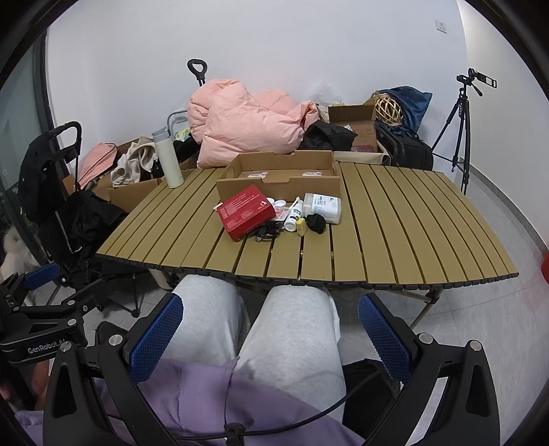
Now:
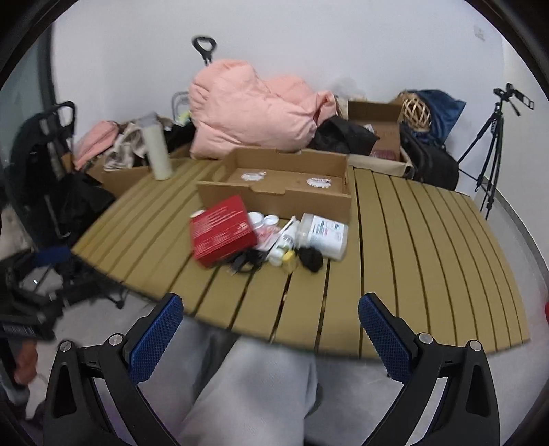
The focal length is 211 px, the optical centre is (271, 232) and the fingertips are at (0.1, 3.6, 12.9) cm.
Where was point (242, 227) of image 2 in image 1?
[263, 203]
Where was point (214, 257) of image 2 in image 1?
[242, 229]
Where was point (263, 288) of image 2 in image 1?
[284, 248]
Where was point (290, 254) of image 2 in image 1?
[301, 220]
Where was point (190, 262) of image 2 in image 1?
[220, 239]
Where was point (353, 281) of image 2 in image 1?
[351, 238]
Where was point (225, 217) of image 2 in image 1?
[247, 200]
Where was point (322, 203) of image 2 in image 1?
[319, 184]
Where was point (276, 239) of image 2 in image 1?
[288, 213]
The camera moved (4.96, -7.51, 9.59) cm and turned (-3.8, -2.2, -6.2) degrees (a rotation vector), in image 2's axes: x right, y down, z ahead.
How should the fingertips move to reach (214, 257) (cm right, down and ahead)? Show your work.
Same point in image 1: (242, 229)
Lens distortion: small
Corrected for the turn = (242, 229) rotated by (3.8, 2.2, 6.2) degrees = (251, 212)
Parallax in y = 212 − 257 = -45 px
Pixels from centre = 212 − 232 = -20 px
Depth = (focal length × move down − pixels from centre × move ahead) / parallax = (211 × (-7.51) − (-20) × 9.59) / (-45) = (-1584.61 − (-191.8)) / (-45) = -1392.81 / (-45) = 31.0 cm
Right of the camera ≈ -8.5 cm
Down from the camera ≈ 3.8 cm
Offset = (right, down, depth) − fingertips = (-8.5, 3.8, 31.0) − (0.1, 3.6, 12.9) = (-8.6, 0.2, 18.1) cm
Is that point where the fingertips would close? no
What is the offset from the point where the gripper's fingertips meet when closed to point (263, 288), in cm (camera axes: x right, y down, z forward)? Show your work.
Same point in image 1: (284, 248)
Lens distortion: small
Corrected for the turn = (284, 248) rotated by (3.8, 2.2, 6.2) degrees = (291, 236)
Parallax in y = 236 − 288 = -52 px
Pixels from centre = 236 − 232 = 4 px
Depth = (focal length × move down − pixels from centre × move ahead) / parallax = (211 × (-7.51) − 4 × 9.59) / (-52) = (-1584.61 − 38.36) / (-52) = -1622.97 / (-52) = 31.2 cm
Right of the camera ≈ -1.1 cm
Down from the camera ≈ 8.5 cm
Offset = (right, down, depth) − fingertips = (-1.1, 8.5, 31.2) − (0.1, 3.6, 12.9) = (-1.2, 4.9, 18.3) cm
Is that point where the fingertips would close? no
